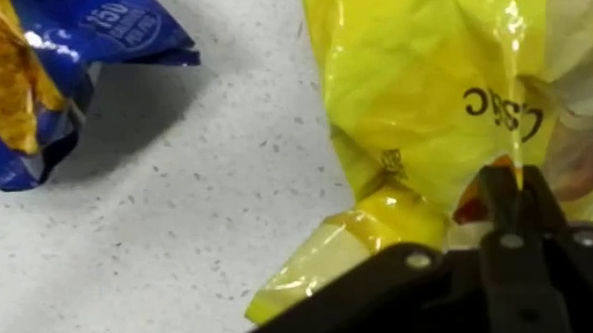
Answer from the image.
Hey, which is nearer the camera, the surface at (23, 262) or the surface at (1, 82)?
The nearer one is the surface at (1, 82).
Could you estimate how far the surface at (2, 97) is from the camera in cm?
Somewhere near 20 centimetres.
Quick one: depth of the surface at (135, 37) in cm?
Roughly 19 centimetres from the viewpoint.
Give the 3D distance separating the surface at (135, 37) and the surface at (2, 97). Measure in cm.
Looks like 4 centimetres.
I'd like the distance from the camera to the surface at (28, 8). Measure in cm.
Maybe 18 centimetres.
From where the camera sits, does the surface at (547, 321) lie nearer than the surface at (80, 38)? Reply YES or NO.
YES
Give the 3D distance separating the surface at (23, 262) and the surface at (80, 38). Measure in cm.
13 centimetres
